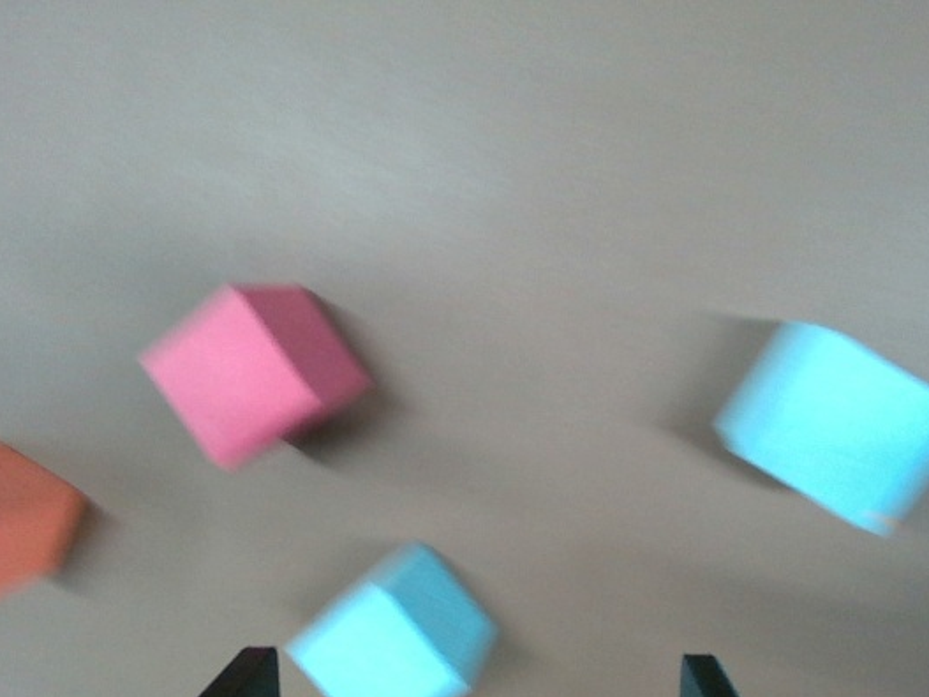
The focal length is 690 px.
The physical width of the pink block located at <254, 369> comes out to 8.4 centimeters.
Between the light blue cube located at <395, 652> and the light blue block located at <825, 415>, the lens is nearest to the light blue block.
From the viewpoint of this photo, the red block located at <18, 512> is 35.9 centimeters away.
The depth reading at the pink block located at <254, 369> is 29.3 centimeters.
